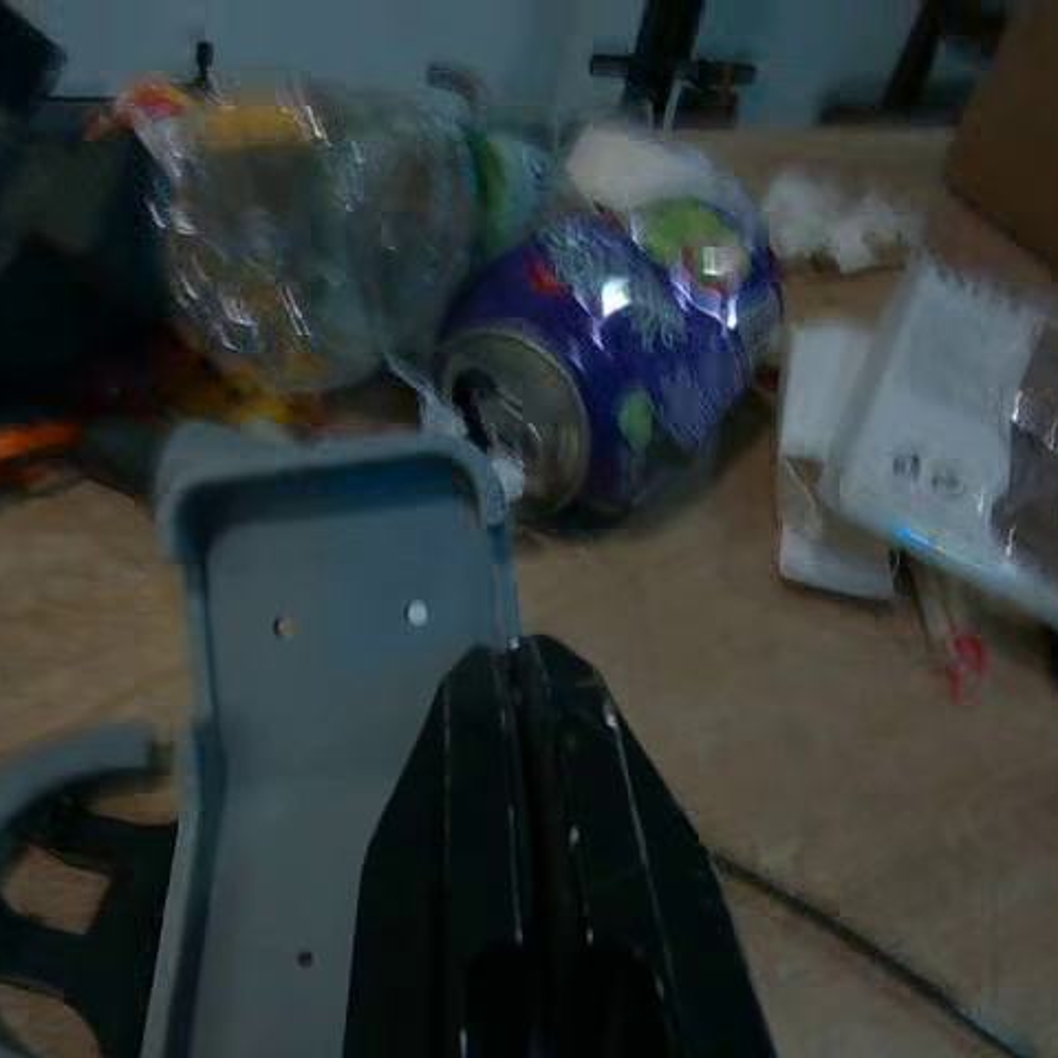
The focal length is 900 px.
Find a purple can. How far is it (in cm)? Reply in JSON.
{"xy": [596, 358], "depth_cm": 20.8}
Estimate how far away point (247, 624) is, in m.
0.124
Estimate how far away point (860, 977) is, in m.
0.151
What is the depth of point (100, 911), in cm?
14.4
